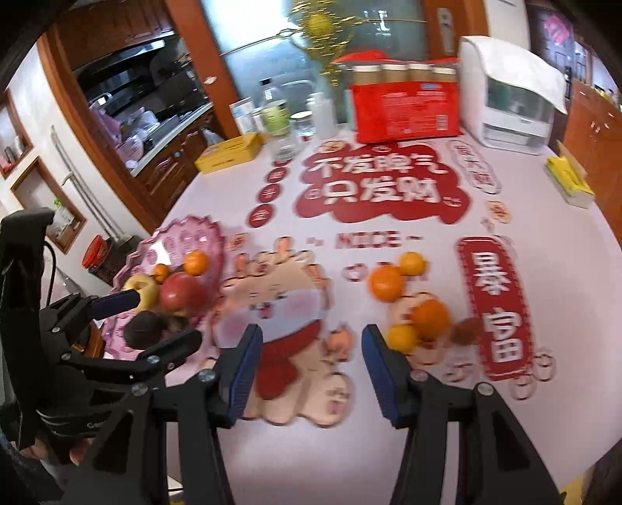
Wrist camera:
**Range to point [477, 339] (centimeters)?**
~22.1 centimeters

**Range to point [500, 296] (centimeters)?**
~23.9 centimeters

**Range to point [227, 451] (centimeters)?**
~20.8 centimeters

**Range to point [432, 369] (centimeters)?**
~21.9 centimeters

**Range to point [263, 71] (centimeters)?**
~52.3 centimeters

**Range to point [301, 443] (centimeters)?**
~20.5 centimeters

